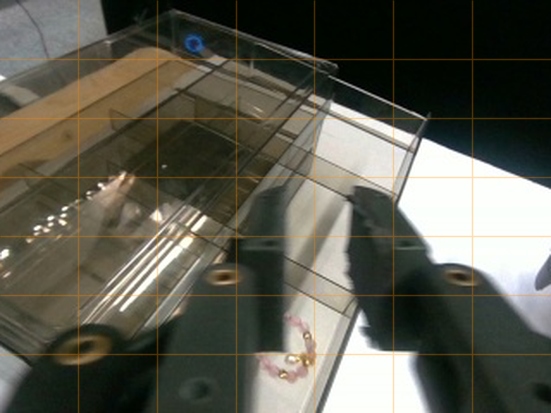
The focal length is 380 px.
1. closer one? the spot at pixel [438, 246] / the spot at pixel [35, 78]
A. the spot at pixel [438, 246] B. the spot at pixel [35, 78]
B
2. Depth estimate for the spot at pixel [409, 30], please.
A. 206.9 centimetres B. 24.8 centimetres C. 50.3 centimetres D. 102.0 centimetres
C
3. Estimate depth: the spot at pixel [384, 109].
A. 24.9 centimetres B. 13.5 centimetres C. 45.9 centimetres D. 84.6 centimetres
A
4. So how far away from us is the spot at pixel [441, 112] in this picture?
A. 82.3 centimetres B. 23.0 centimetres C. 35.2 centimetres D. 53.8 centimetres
D
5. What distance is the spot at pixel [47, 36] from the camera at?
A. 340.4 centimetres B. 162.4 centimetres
B
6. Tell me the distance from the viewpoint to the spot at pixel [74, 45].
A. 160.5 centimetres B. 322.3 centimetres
A
